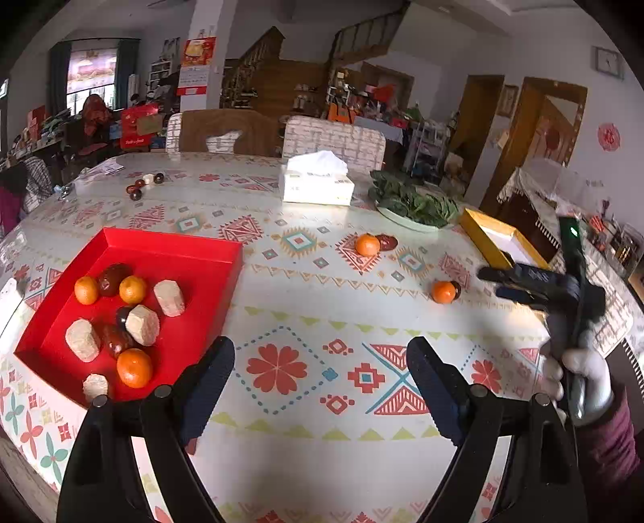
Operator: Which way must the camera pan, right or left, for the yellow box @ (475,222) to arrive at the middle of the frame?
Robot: right
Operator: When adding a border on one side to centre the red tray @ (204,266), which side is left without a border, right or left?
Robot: right
